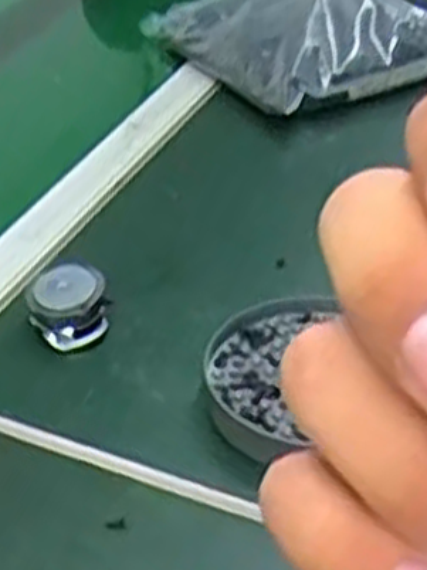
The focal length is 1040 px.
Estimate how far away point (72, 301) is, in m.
0.59
